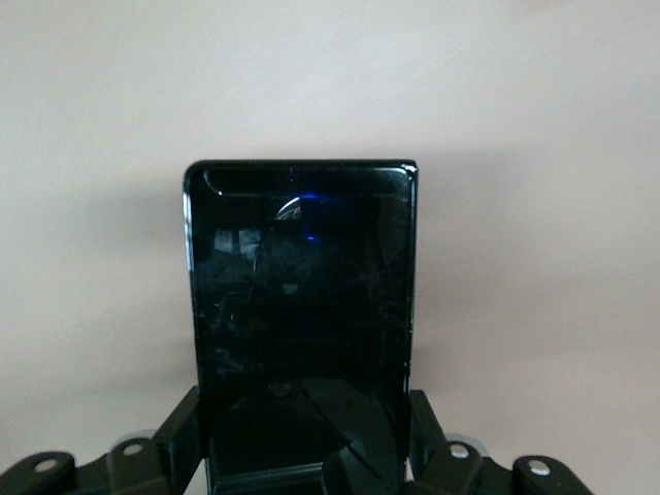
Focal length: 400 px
Q: Find the distance between the long thin black phone @ (299, 299) and the camera. In millimetres, please. Return JSON.
A: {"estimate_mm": 117}
Q: Which is farther out, pixel (402, 357) or pixel (598, 110)? Return JSON.
A: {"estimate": "pixel (598, 110)"}
Q: I'd like the distance from the camera to pixel (118, 63). In millimetres, please. Return JSON.
A: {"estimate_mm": 152}
Q: Depth reading at pixel (358, 218)? In millimetres, please. Return JSON.
A: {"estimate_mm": 114}
Q: Which of these is closer to the viewer: pixel (347, 299) or pixel (462, 200)? Return JSON.
A: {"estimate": "pixel (347, 299)"}
